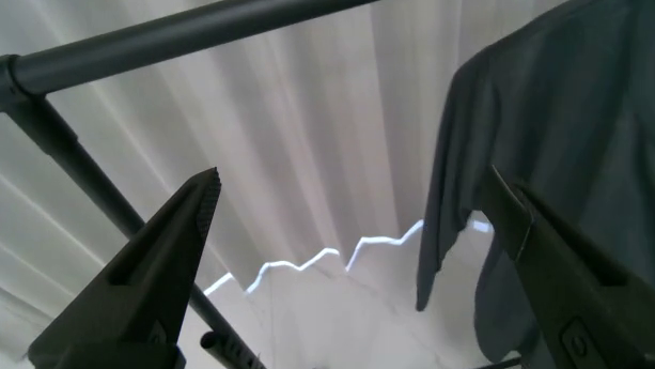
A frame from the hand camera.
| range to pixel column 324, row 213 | 1.3 m. |
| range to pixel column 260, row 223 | 1.2 m. |
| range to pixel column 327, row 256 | 1.4 m. |
